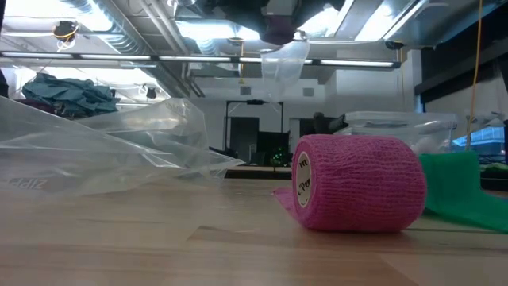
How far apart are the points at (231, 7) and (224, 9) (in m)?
0.018
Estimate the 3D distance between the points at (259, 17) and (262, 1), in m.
0.099
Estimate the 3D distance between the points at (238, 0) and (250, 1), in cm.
4.8
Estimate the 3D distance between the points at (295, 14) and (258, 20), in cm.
8.1
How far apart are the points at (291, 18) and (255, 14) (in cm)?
9.1
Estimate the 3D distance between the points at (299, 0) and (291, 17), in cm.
3.4
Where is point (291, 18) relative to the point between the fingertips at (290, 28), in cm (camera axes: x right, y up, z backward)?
0.2, 1.6, 1.1
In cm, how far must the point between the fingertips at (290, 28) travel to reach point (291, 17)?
2.1
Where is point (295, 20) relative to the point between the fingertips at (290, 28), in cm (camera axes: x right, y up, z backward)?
0.9, 1.0, 1.8
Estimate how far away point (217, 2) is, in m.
0.457
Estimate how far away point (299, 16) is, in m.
0.513
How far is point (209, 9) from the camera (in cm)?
49.1
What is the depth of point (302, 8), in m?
0.502
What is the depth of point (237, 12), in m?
0.476
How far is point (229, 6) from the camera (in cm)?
46.8
